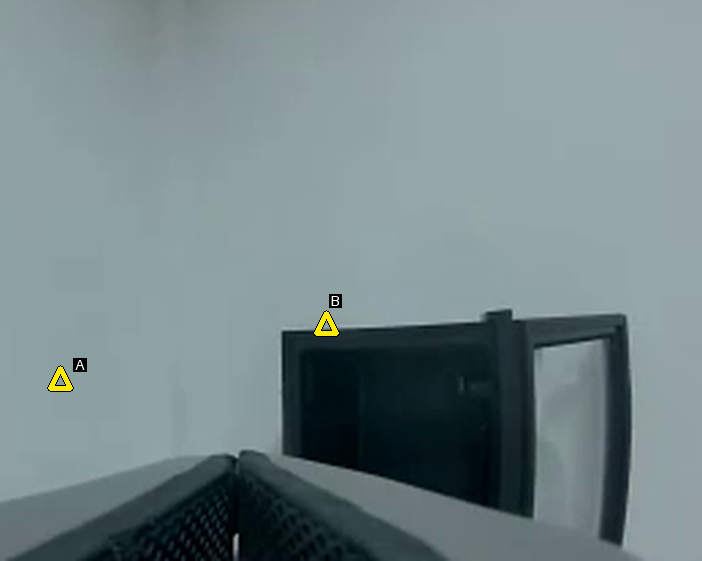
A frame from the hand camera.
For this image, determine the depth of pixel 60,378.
91.6 cm.
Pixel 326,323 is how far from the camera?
That's 112.2 cm.
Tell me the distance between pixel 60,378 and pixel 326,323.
75.2 cm or so.
